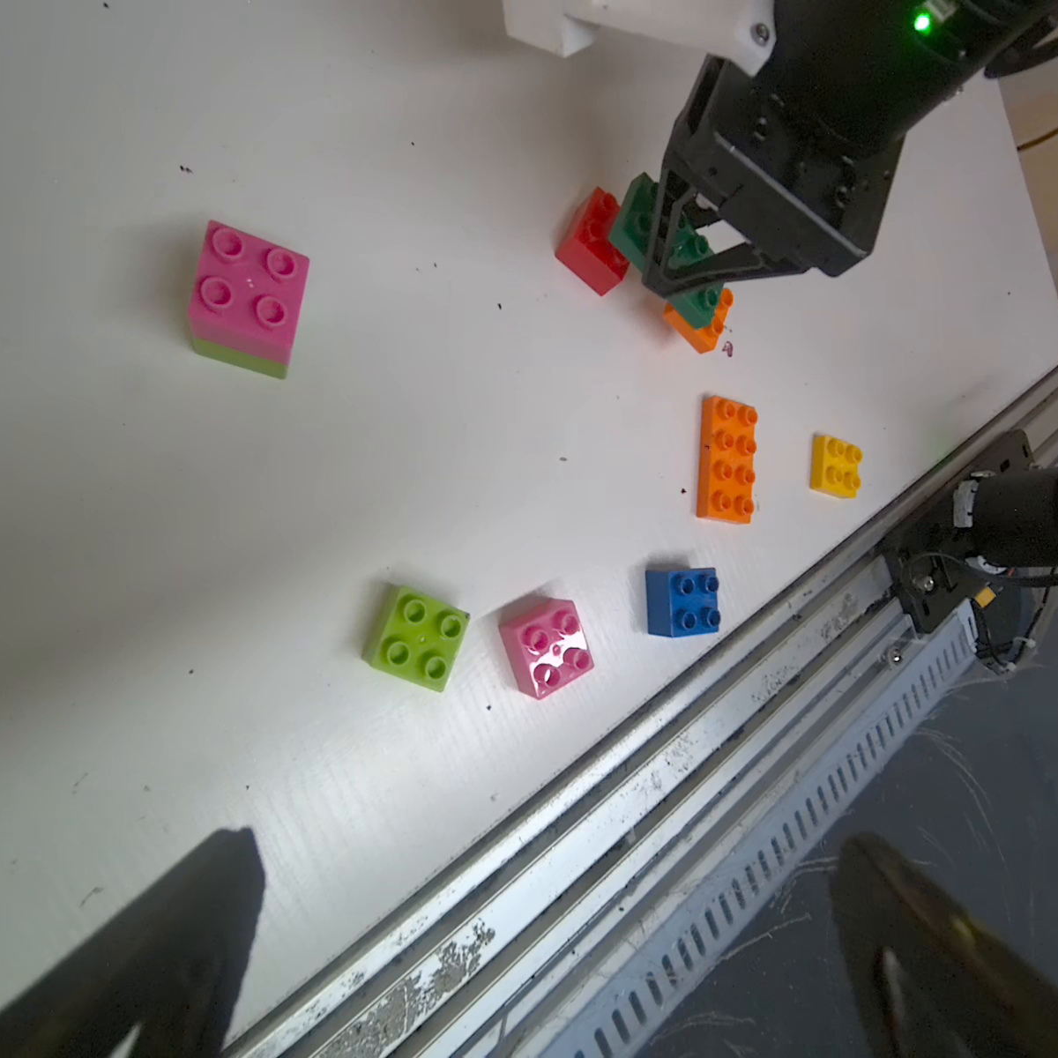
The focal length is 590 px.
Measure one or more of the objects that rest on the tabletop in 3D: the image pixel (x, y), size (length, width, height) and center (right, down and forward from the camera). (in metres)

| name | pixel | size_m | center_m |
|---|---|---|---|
| red toy brick | [586, 249] | [0.039, 0.033, 0.016] | [0.035, -0.133, 0.293] |
| blue toy brick | [681, 603] | [0.031, 0.029, 0.019] | [0.078, 0.035, 0.299] |

